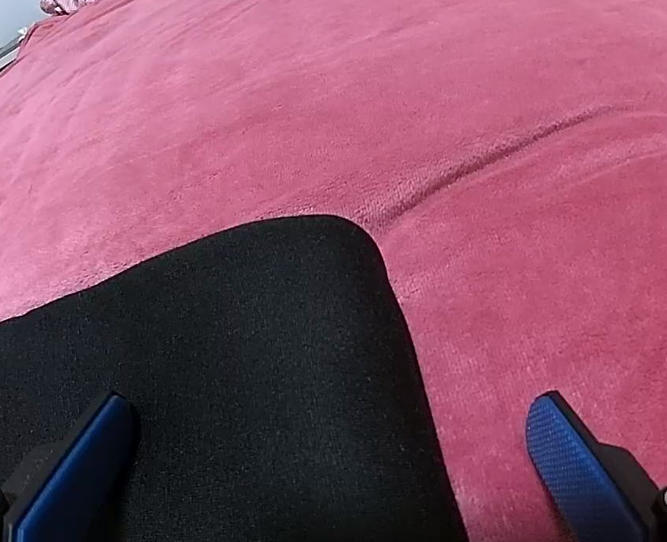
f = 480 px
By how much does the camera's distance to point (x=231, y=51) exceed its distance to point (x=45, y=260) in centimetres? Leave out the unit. 11.4
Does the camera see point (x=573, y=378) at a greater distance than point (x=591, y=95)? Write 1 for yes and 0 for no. 0
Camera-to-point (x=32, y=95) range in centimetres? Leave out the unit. 44.4
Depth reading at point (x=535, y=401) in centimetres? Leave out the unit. 10.3
